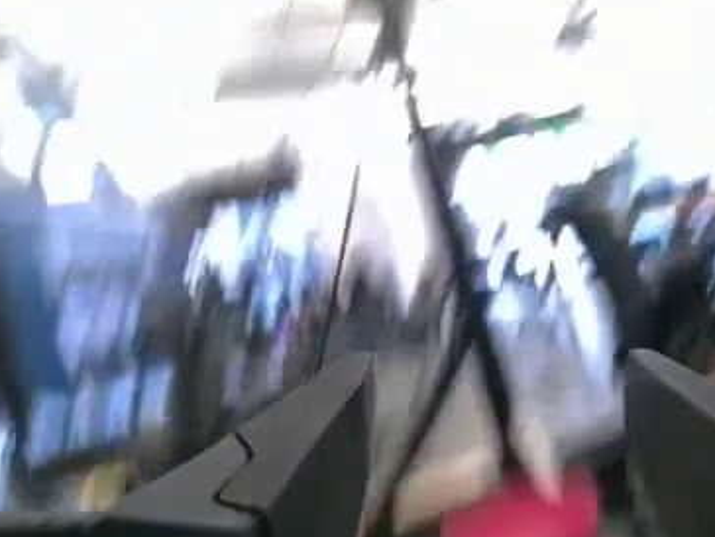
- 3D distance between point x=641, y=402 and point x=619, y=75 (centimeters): 149.6
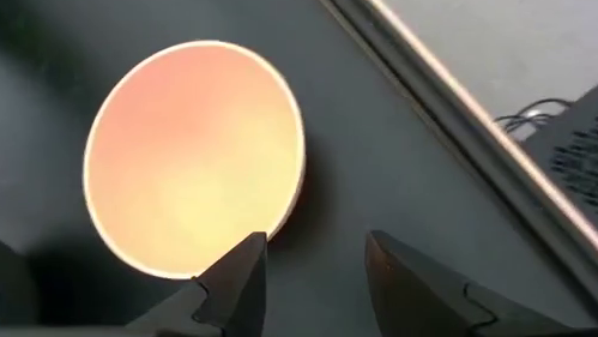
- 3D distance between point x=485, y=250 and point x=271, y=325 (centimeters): 15.6
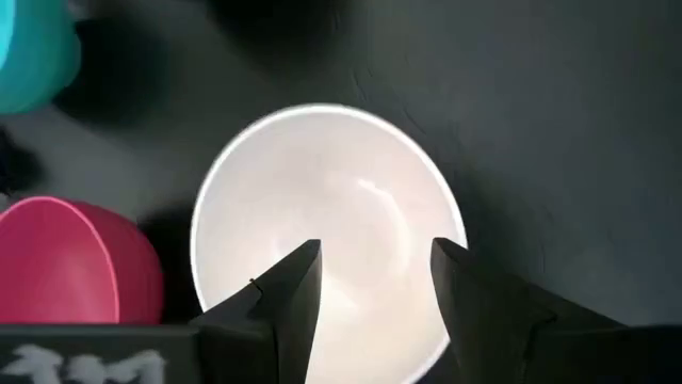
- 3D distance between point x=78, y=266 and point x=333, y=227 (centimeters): 23.8
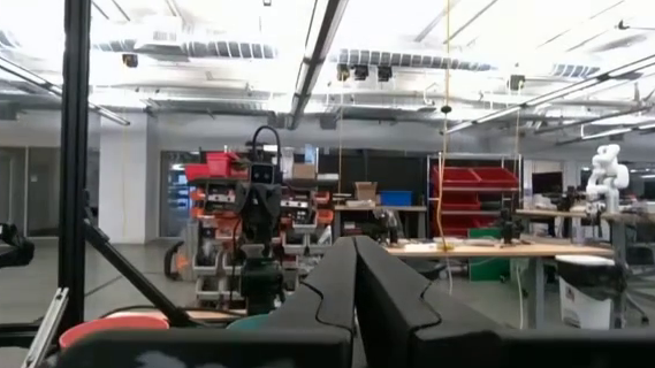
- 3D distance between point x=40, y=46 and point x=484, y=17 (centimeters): 480.2
